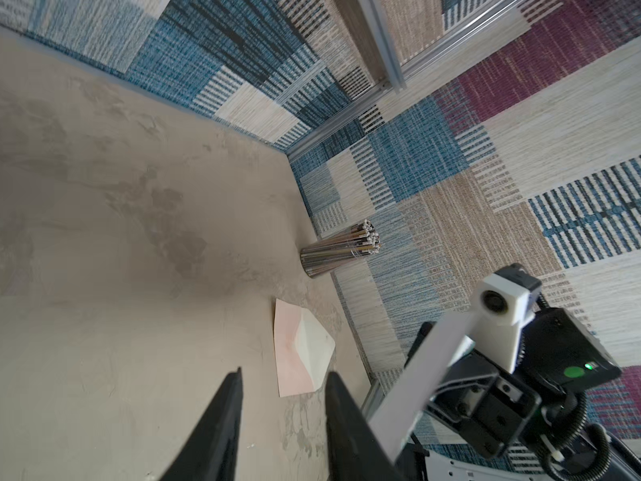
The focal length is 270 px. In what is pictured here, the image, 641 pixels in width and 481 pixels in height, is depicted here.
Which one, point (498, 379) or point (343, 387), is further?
point (498, 379)

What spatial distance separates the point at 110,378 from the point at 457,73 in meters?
0.918

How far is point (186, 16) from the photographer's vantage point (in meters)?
0.394

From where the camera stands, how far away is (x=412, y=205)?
2.616 ft

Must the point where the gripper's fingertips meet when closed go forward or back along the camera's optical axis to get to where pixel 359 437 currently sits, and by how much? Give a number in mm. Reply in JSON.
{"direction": "back", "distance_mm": 27}

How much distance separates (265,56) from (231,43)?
3.27 inches

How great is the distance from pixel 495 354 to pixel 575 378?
0.090m

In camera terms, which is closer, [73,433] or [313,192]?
[73,433]

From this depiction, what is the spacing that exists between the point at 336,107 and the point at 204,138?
1.448 feet

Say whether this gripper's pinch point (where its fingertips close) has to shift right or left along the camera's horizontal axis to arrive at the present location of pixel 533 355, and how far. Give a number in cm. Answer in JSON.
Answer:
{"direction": "right", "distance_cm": 22.9}

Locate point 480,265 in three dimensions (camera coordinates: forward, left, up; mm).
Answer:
(740, -390, -57)

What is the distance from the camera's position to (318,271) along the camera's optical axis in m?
0.702

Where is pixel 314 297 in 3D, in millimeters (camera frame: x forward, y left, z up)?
(695, 23, -135)

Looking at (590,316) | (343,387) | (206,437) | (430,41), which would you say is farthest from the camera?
(430,41)

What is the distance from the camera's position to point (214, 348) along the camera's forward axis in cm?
38.4

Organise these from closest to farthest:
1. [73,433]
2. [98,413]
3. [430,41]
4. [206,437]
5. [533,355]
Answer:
[206,437] < [73,433] < [98,413] < [533,355] < [430,41]

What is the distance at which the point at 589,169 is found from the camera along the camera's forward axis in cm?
65.3

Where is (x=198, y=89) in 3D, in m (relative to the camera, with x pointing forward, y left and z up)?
(0.525, 0.257, 0.297)

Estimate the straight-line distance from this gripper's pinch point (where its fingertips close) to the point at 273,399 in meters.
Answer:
0.413

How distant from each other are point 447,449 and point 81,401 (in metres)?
0.878

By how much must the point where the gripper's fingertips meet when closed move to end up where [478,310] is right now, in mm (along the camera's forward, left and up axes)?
(178, -156, -11)

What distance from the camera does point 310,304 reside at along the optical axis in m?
0.665

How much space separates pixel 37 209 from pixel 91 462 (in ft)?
0.789

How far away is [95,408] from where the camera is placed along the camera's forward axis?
23.9cm

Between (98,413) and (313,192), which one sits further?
(313,192)

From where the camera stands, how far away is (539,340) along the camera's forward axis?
0.314 metres

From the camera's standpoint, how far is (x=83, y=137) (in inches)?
12.30
